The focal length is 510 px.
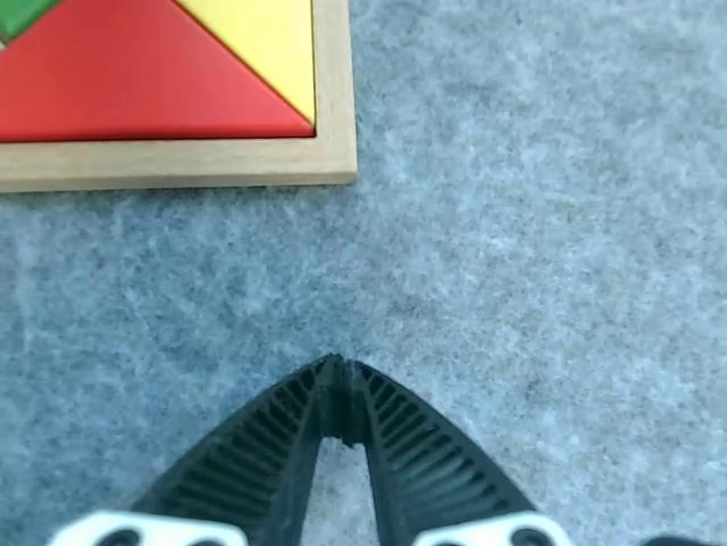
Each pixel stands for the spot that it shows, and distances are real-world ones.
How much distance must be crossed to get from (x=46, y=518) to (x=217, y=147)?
0.315 feet

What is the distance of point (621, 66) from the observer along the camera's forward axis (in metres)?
0.152

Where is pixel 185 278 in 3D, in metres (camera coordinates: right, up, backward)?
(-0.048, -0.001, -0.130)

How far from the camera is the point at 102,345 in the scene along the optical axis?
0.412 feet

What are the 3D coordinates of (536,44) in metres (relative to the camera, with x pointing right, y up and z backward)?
(0.047, 0.066, -0.149)

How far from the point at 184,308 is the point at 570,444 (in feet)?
0.346

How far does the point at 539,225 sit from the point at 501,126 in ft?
0.098

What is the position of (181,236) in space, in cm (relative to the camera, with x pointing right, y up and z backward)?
(-5.0, 1.0, -13.1)

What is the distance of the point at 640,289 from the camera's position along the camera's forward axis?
143 millimetres

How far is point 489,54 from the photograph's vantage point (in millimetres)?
147

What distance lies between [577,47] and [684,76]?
34mm

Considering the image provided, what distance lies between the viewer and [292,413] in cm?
10.3

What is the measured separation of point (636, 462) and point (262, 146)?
0.417 ft

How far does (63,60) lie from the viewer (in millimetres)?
124

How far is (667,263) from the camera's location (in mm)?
145

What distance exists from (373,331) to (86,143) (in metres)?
0.083

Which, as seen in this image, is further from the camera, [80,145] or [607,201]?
[607,201]

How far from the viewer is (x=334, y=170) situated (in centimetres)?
12.9

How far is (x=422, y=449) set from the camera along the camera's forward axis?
9.3cm
